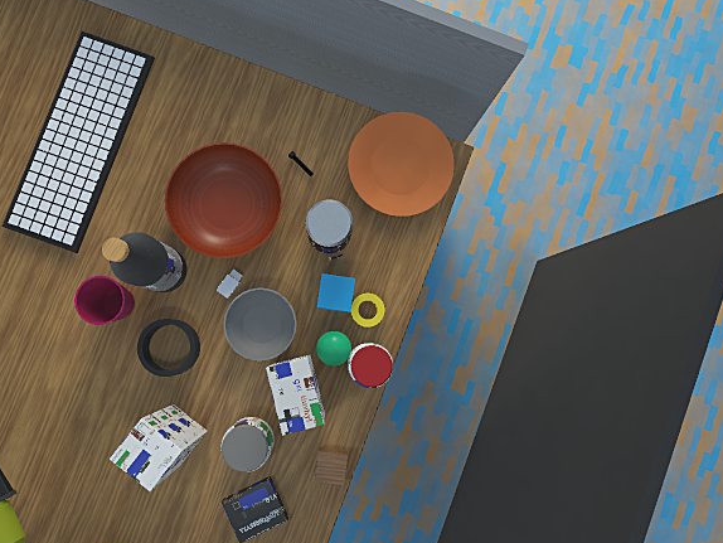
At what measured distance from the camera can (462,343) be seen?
210.4 centimetres

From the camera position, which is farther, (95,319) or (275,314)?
(275,314)

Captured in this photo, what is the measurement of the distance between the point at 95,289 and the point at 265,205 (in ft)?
0.998

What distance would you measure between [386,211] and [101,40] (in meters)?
0.564

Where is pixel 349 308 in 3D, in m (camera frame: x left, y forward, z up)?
(0.019, 1.225, -0.059)

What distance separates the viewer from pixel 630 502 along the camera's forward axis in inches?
41.50

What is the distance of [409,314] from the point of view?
1283 millimetres

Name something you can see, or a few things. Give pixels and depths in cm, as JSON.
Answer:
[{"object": "block", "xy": [331, 465], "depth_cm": 121.0}, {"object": "keyboard", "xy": [78, 142], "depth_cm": 126.7}, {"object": "plug", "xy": [229, 284], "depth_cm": 126.1}, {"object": "cup", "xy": [102, 300], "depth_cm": 125.4}]

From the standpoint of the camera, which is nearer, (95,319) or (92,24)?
(95,319)

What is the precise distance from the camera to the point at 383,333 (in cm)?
127.8

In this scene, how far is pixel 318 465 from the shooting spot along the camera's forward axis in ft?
3.967

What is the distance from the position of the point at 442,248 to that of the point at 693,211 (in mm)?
964

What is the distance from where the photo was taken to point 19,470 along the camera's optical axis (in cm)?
123.4

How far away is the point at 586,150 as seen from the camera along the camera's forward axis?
216.6 cm

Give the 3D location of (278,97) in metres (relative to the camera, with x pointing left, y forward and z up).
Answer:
(0.142, 1.305, 0.299)

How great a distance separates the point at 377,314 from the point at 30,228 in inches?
23.22

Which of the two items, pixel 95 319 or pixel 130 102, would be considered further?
pixel 130 102

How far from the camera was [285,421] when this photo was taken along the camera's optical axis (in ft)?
3.604
